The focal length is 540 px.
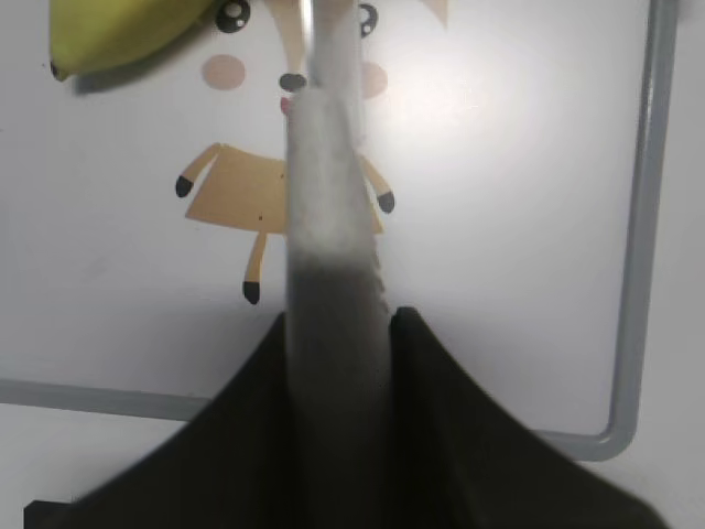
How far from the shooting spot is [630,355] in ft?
0.527

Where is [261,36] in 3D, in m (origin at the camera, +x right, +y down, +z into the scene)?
(-0.028, -0.062, 0.164)

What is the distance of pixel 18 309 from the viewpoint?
0.581 feet

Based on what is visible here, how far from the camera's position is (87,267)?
0.174m

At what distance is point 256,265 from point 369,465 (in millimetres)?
94

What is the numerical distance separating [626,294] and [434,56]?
0.090m

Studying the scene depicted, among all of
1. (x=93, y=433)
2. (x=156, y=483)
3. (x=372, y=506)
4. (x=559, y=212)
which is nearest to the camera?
(x=156, y=483)

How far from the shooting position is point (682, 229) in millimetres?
160

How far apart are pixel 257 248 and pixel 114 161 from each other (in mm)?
53

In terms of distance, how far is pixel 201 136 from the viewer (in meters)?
0.168

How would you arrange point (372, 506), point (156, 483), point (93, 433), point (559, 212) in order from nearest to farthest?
point (156, 483) < point (372, 506) < point (559, 212) < point (93, 433)

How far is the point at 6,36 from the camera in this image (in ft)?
0.567

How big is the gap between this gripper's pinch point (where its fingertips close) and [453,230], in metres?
0.059

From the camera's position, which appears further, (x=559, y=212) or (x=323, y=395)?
(x=559, y=212)

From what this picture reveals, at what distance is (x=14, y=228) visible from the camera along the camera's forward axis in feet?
0.577

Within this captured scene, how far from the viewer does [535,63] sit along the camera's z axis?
157mm

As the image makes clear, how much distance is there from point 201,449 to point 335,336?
2.8 centimetres

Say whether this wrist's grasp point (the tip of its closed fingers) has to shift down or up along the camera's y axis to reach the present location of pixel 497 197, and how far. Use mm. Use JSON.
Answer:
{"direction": "up", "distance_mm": 39}

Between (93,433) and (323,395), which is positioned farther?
(93,433)

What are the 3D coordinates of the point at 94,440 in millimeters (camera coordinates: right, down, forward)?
(-87, 66, 183)

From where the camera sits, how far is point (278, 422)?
81 millimetres

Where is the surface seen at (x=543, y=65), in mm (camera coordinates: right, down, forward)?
(55, -51, 157)

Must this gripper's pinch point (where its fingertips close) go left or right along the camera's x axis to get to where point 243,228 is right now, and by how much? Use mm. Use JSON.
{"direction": "left", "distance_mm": 33}

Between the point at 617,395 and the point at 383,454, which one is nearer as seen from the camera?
the point at 383,454

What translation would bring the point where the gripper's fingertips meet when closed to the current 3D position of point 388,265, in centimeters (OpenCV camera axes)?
(1.2, -1.9, 4.4)

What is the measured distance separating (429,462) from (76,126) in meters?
0.152

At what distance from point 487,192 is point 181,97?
9.8cm
